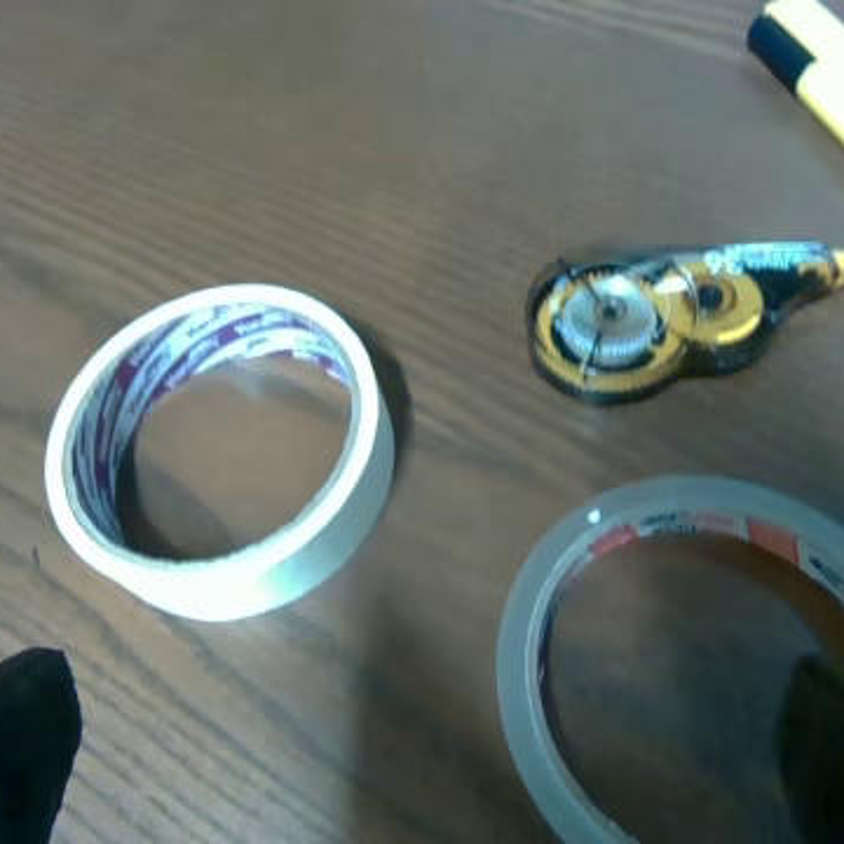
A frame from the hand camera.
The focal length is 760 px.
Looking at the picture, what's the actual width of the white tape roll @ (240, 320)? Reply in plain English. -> It measures about 0.088 m.
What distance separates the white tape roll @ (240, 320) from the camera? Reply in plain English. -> Somewhere near 0.227 m.
